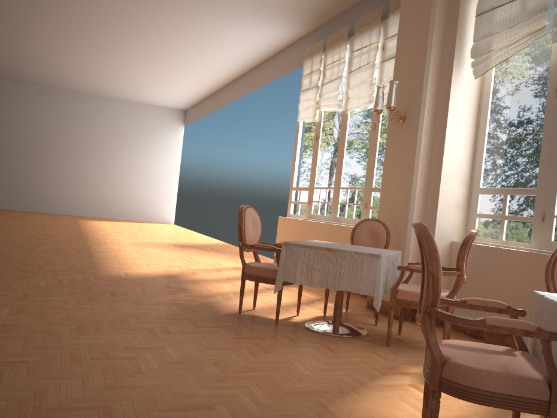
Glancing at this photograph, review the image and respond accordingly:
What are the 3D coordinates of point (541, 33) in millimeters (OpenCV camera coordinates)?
(2056, -1368, 4149)

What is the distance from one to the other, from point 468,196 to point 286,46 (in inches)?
240

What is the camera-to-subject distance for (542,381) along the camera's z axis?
1.84 meters

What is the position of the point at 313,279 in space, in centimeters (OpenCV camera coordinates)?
(26, 53, 397)

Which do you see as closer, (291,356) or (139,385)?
(139,385)

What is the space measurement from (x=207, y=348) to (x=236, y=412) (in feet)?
3.35

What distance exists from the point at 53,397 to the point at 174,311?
2043 millimetres

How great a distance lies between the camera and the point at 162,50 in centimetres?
1125

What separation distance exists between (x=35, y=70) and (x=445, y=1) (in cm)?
1282

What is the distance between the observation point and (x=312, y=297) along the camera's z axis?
19.1 ft

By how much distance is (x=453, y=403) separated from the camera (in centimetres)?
279

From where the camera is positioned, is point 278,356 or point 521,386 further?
point 278,356

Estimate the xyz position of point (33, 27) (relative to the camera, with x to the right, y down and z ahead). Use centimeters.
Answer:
(-487, -362, 1062)

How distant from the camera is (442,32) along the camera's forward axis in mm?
5030

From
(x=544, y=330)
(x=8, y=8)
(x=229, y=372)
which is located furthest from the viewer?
(x=8, y=8)

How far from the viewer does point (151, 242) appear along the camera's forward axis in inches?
415

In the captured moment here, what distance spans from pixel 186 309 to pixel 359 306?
1.97 m

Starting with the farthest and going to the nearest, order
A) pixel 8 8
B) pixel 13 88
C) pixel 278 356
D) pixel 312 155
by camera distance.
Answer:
pixel 13 88, pixel 8 8, pixel 312 155, pixel 278 356

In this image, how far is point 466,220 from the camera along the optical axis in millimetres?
4998

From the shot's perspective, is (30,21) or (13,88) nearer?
(30,21)

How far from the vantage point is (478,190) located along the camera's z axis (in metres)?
4.89

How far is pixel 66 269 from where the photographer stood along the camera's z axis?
19.5 feet

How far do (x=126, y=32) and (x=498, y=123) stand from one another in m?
7.83
